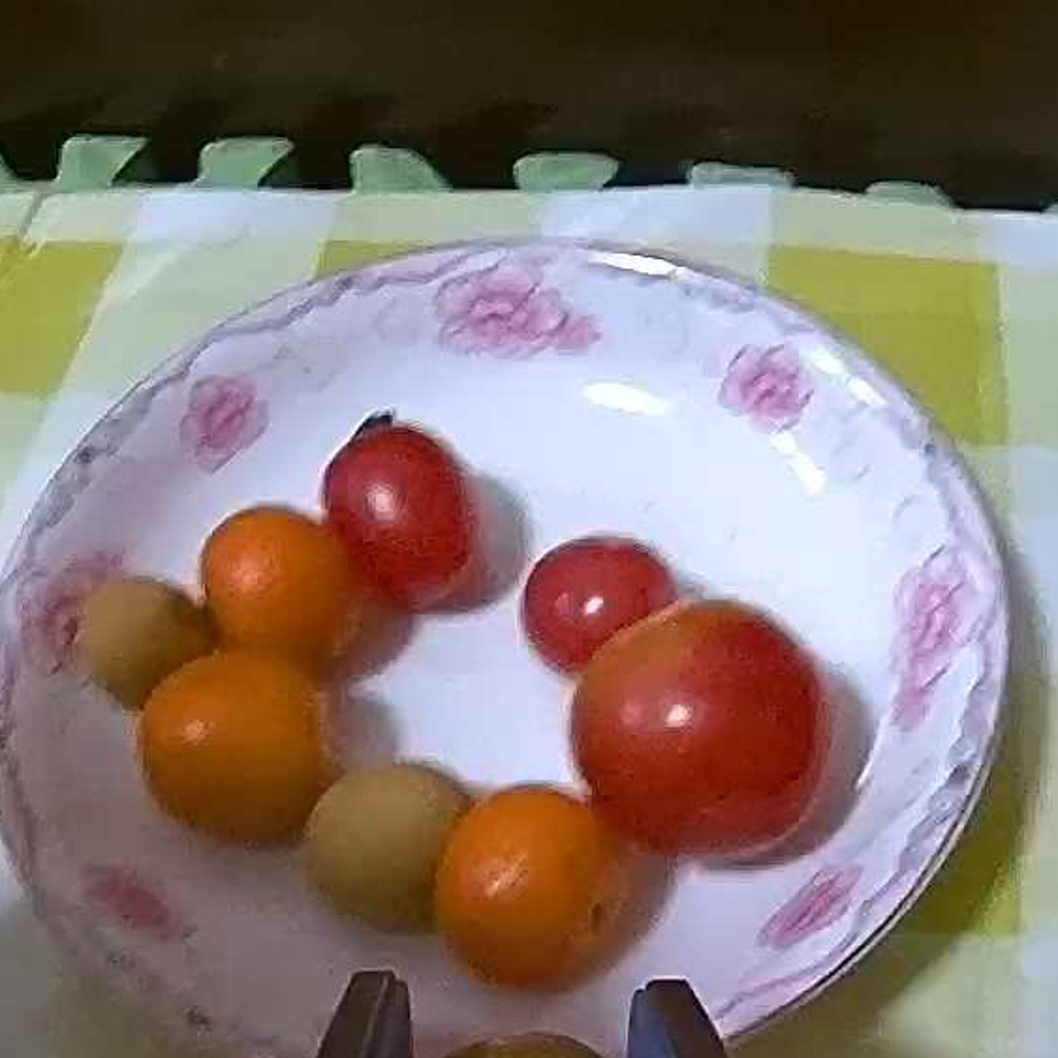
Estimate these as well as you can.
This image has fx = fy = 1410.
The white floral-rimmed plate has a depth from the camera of 28.8 cm.
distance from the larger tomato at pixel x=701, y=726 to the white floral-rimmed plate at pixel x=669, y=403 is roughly 9.9 cm
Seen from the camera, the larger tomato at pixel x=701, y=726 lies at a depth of 21.4 cm.
